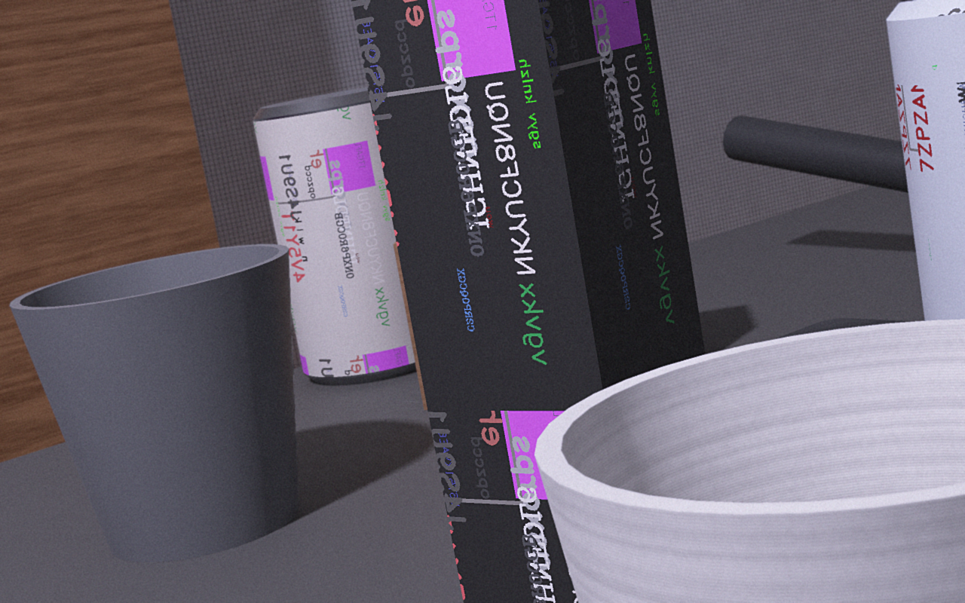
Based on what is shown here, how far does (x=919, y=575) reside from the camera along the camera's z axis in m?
0.14

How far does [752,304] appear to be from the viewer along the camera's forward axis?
70.3 centimetres

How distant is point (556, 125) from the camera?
28.8 cm

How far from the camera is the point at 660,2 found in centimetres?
347.4

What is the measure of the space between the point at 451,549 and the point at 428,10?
7.70 inches

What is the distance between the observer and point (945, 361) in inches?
8.05

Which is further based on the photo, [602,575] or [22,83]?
[22,83]

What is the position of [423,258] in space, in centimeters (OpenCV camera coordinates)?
(-1.2, -0.8, 31.3)

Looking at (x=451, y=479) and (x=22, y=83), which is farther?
(x=22, y=83)

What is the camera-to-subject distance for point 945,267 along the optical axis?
459 mm

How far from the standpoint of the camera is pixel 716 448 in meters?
0.21

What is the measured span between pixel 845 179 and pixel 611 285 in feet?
1.47

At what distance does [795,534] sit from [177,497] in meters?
0.35

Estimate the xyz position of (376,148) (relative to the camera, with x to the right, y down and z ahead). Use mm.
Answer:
(-44, -64, 667)

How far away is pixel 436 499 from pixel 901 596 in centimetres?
35.9

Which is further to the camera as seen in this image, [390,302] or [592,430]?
[390,302]

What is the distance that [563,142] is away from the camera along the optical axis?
28.9cm
